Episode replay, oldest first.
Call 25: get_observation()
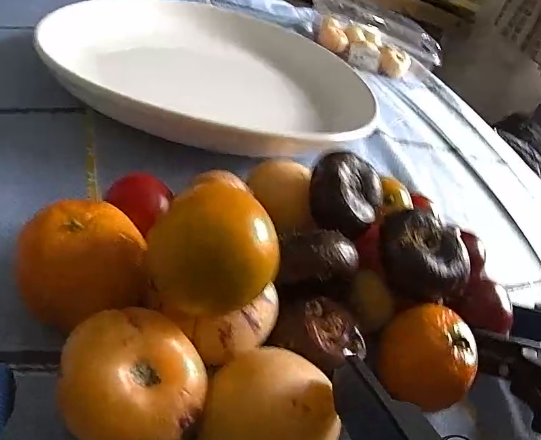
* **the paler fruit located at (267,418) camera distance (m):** 0.104
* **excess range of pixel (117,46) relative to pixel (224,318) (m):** 0.177
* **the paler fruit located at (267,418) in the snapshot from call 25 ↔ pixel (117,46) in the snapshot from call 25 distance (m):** 0.307
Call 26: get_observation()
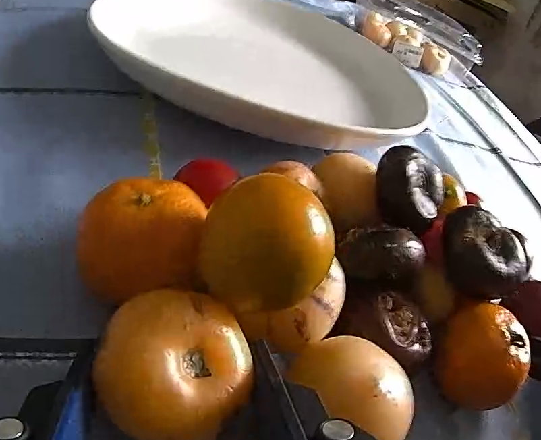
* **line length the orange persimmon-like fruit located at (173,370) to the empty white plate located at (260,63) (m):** 0.278
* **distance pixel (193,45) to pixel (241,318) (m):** 0.253
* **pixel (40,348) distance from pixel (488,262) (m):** 0.178
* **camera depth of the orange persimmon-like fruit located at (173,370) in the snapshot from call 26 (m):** 0.095
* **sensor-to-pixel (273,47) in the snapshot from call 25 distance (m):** 0.381
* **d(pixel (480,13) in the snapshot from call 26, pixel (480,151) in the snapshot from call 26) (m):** 1.436
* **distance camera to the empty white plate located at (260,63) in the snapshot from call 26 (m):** 0.320
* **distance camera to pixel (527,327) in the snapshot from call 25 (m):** 0.192
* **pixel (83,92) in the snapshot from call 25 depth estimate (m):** 0.195
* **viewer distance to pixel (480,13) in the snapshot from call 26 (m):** 1.383
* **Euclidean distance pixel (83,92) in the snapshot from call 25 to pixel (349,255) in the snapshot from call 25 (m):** 0.154
